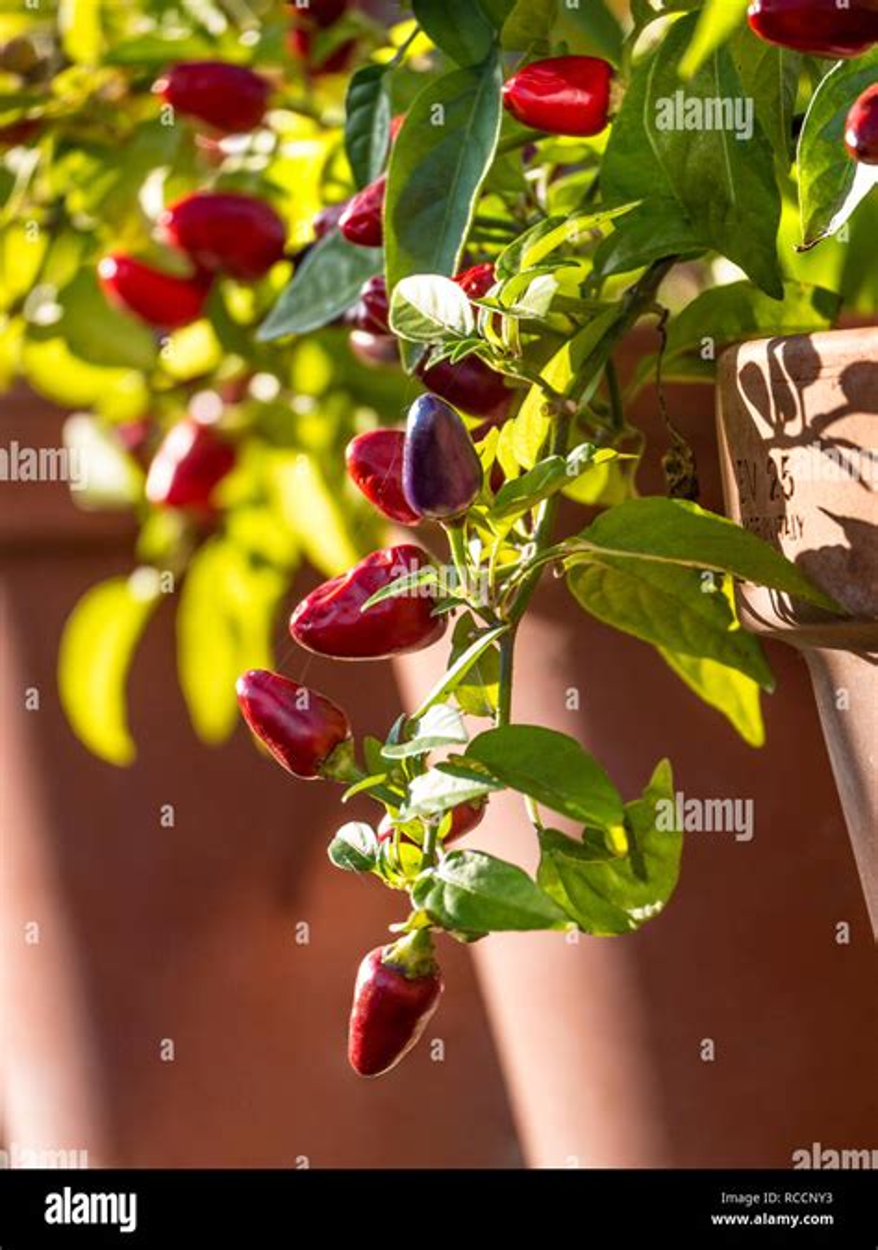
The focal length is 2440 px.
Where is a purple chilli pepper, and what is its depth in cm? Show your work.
Pixel: (438, 462)
Endpoints: (430, 395), (447, 519)
Size in pixels = sqrt((447 - 430)**2 + (519 - 395)**2) = 125 px
Physical size ~ 2.2 cm
Distance = focal length * physical size / size in pixels = 2440 * 2.2 / 125 = 42.9 cm
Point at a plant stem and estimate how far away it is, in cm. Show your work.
Pixel: (560, 447)
Endpoints: (497, 721), (660, 262)
Size in pixels = sqrt((660 - 497)**2 + (721 - 262)**2) = 487 px
Physical size ~ 9.8 cm
Distance = focal length * physical size / size in pixels = 2440 * 9.8 / 487 = 49.1 cm
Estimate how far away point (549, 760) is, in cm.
42.0
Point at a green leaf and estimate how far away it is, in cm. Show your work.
Pixel: (697, 158)
Endpoints: (645, 62), (775, 295)
Size in pixels = sqrt((775 - 645)**2 + (295 - 62)**2) = 267 px
Physical size ~ 5.1 cm
Distance = focal length * physical size / size in pixels = 2440 * 5.1 / 267 = 46.6 cm
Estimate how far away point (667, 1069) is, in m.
0.553
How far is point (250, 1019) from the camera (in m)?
0.629
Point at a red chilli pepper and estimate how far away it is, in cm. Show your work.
Pixel: (378, 621)
Endpoints: (291, 634), (430, 595)
Size in pixels = sqrt((430 - 291)**2 + (634 - 595)**2) = 144 px
Physical size ~ 2.6 cm
Distance = focal length * physical size / size in pixels = 2440 * 2.6 / 144 = 44.1 cm
